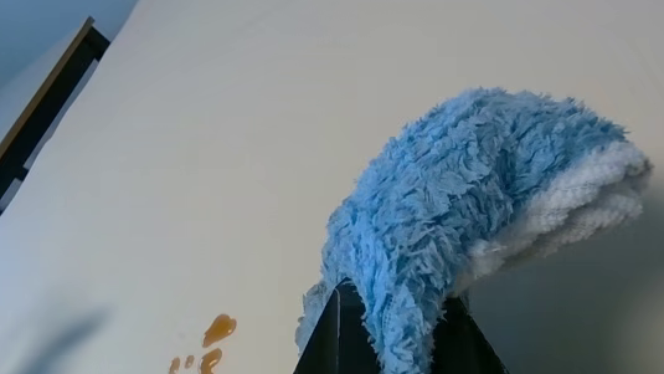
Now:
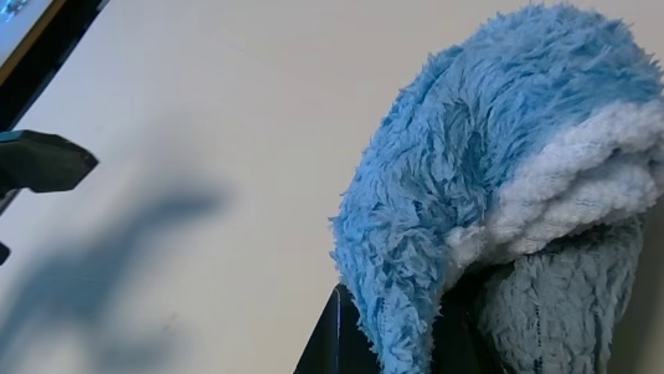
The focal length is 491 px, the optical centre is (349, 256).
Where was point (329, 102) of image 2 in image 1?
[154, 269]
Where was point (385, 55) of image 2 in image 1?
[180, 238]
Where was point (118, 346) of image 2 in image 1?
out of view
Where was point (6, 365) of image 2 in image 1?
out of view
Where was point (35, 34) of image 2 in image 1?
out of view
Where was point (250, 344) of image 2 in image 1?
out of view
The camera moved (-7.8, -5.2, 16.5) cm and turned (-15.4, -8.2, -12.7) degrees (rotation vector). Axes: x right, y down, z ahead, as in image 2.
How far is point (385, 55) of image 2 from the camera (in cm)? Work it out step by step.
Same point in image 1: (180, 238)
Lens distortion: small
Corrected for the turn = (180, 238) rotated by (15.4, 8.2, 12.7) degrees = (271, 75)
Shift in x = 271 − 385 = -114 px
Pixels from centre = 271 − 349 = -78 px
Depth = (focal length × move right − pixels from centre × move ahead) ÷ shift = (491 × (-7.8) − (-78) × 16.5) ÷ (-114) = (-3829.8 − (-1287)) ÷ (-114) = -2542.8 ÷ (-114) = 22.3 cm
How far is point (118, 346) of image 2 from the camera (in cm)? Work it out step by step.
Same point in image 1: out of view, so can't triangulate
Estimated depth ≈ 23.7 cm
